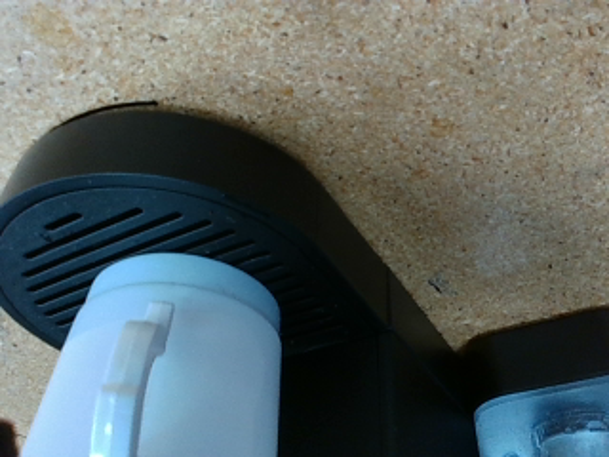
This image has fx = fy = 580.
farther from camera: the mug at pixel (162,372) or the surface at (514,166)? My answer is the surface at (514,166).
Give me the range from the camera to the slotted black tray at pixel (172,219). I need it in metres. 0.161 m from the camera.
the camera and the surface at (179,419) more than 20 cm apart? No.
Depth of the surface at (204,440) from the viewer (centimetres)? It's 14.3 cm away.
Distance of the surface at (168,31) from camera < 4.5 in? No.
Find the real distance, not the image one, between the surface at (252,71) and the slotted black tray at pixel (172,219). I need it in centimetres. Around 4.6 cm.
